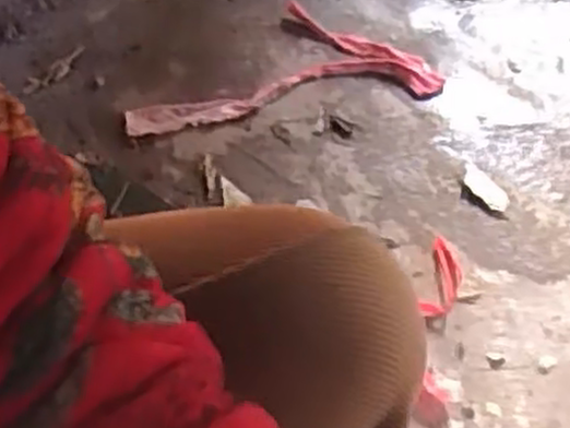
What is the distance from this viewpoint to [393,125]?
1.01 meters

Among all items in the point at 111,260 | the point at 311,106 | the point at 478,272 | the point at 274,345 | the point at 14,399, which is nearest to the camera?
the point at 14,399

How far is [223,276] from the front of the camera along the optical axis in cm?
39.2

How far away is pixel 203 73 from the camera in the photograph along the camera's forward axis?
3.355 feet

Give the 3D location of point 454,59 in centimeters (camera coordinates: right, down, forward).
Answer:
(21.5, -19.8, 108.0)

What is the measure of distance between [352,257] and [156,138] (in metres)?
0.61

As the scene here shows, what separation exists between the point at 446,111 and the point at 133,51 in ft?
1.30

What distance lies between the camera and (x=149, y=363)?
31.7 centimetres

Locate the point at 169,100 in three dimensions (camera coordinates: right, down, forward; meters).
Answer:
(-0.139, -0.137, 0.994)

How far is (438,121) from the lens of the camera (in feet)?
3.35

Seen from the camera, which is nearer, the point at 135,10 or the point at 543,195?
the point at 543,195

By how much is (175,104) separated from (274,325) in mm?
638

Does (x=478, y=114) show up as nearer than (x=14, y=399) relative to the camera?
No

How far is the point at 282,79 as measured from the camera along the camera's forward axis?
3.386 ft

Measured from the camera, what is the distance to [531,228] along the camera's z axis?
3.116 feet

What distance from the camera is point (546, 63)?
42.73 inches

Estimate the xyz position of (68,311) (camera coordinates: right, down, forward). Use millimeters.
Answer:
(-77, 35, 294)

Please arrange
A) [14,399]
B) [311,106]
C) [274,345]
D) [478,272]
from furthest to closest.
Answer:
[311,106] > [478,272] > [274,345] > [14,399]

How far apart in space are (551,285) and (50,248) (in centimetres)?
72.8

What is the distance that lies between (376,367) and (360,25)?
77.9cm

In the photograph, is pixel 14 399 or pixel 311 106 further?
pixel 311 106

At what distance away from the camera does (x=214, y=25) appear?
106.6 centimetres

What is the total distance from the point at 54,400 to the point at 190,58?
782 millimetres
